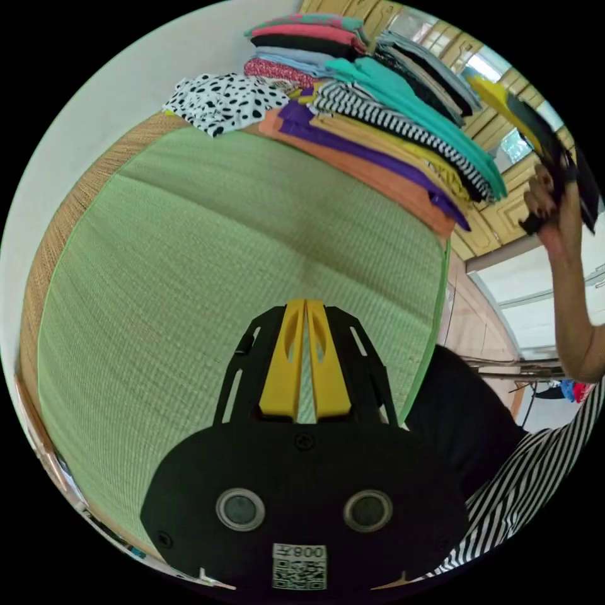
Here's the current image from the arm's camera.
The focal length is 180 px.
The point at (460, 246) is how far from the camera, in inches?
approximately 50in
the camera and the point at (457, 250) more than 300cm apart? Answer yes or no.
no
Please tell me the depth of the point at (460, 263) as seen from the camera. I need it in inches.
approximately 54in
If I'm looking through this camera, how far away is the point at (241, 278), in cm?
approximately 21cm
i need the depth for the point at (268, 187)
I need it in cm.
approximately 24cm
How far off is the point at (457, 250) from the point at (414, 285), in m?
approximately 1.76m
